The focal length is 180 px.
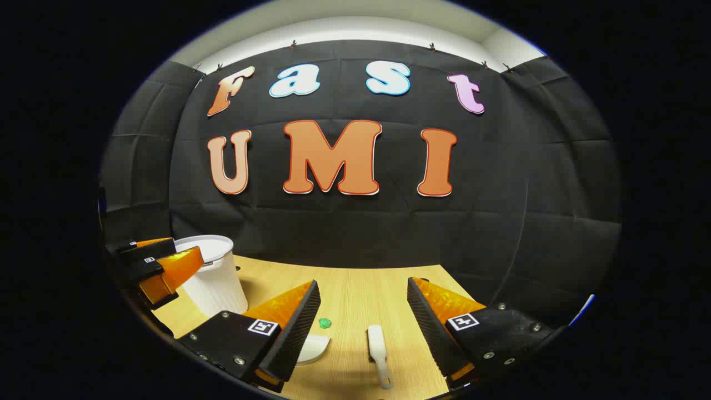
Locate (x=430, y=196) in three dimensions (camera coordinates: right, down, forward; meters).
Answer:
(0.288, -0.036, 0.653)

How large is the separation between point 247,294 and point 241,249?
31.3 centimetres

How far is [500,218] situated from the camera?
0.63 metres

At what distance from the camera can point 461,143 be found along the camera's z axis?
2.001 ft

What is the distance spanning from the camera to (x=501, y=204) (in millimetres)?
631

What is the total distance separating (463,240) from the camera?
2.281 ft

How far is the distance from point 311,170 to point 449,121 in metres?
0.60

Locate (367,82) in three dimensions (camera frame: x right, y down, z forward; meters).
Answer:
(0.044, -0.549, 0.549)

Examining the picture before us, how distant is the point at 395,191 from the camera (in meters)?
0.65

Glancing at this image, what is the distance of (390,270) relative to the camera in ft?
2.36

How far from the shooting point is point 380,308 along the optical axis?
47.1 centimetres

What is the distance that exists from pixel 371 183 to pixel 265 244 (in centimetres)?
53.8

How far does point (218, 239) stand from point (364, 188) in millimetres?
535

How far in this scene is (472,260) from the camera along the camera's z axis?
69.1cm
